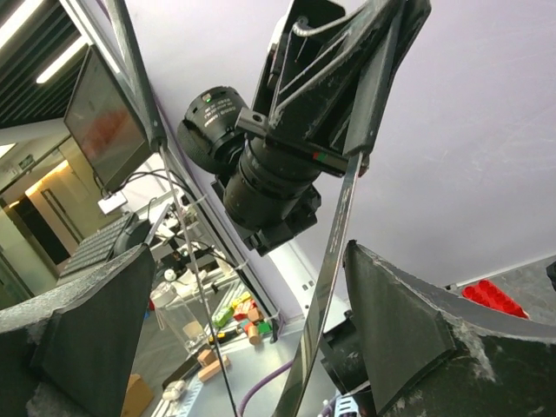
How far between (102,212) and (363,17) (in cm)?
544.7

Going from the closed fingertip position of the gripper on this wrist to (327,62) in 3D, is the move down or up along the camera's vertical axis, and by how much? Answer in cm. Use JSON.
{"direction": "up", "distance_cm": 9.0}

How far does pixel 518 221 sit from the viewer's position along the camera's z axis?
0.70 m

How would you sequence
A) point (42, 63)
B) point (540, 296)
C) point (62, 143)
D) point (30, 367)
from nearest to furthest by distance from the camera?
1. point (30, 367)
2. point (540, 296)
3. point (42, 63)
4. point (62, 143)

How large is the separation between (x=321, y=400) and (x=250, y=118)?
53.6 cm

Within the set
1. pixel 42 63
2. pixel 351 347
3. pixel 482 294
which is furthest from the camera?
pixel 42 63

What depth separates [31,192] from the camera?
4.97 m

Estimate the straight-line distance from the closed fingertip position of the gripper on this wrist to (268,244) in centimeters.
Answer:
19.6

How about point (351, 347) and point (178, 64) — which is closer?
point (351, 347)

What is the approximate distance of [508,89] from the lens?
0.63 metres

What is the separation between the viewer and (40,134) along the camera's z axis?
14.586ft

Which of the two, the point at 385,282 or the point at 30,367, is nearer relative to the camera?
the point at 30,367

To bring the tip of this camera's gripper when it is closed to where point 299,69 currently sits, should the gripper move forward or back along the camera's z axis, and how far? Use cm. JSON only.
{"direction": "forward", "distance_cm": 7.9}

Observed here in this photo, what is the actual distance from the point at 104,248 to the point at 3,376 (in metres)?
0.82

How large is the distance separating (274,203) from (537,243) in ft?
2.08

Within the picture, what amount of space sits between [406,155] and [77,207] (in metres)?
5.25

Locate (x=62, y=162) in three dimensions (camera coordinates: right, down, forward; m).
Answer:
(-2.930, -0.619, 4.882)

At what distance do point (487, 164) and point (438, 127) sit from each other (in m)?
0.11

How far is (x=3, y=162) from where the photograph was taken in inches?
188.85

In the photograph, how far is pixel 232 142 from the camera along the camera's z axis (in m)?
0.30

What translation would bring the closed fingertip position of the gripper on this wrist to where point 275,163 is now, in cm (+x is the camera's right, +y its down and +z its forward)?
(1.0, -4.7, 10.0)

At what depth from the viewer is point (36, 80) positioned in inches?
147.30

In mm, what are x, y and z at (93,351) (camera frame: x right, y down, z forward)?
(-46, 36, 90)

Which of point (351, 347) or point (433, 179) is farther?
point (433, 179)

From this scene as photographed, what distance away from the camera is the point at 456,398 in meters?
0.07

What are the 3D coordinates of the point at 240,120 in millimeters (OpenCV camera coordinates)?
(-21, -49, 207)

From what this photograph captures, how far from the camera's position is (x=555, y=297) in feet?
1.81
